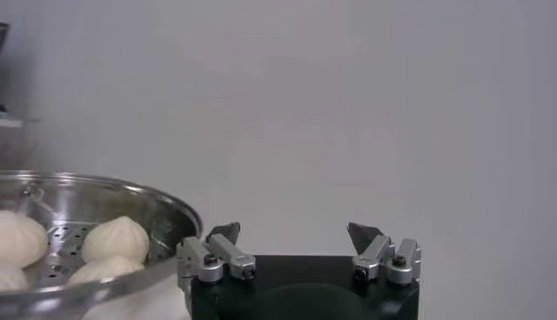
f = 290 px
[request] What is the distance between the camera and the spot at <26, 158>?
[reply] Its depth is about 98.1cm.
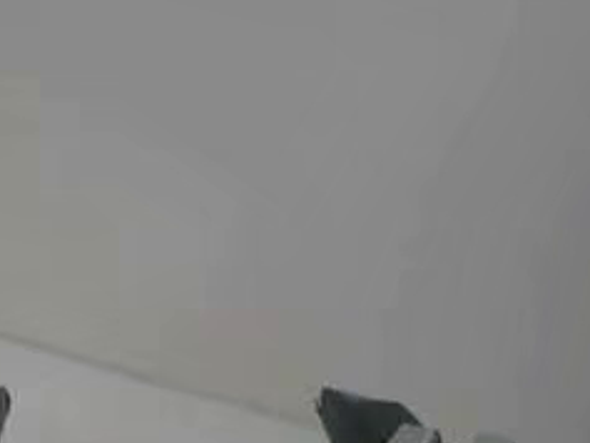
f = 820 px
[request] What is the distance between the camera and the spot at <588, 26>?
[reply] Its depth is about 52.9cm.
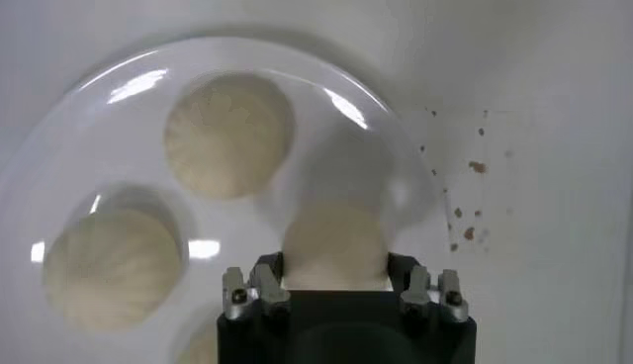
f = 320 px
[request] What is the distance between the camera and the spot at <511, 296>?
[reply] Its depth is about 29.1cm.
